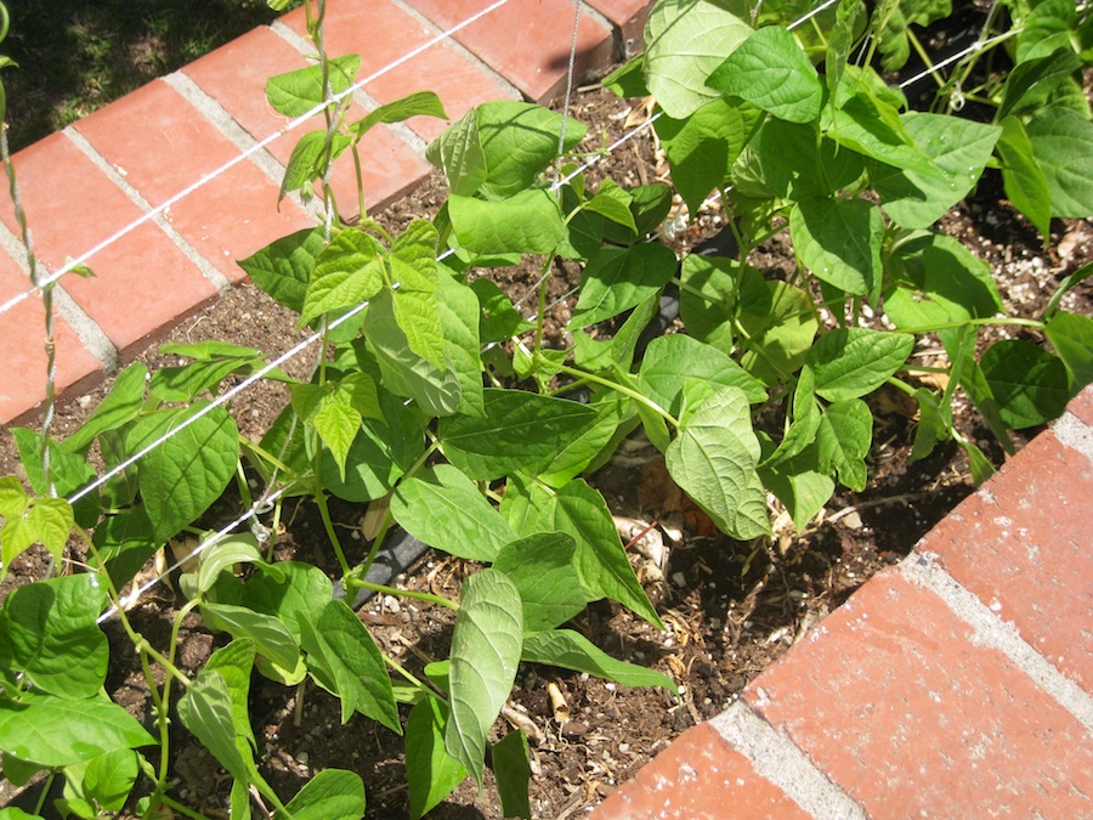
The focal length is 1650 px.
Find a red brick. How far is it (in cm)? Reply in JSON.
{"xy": [261, 120], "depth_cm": 124.5}
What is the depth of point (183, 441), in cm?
92.9
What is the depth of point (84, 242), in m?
1.18
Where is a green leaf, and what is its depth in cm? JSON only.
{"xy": [481, 665], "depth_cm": 86.2}
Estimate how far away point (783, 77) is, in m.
0.95
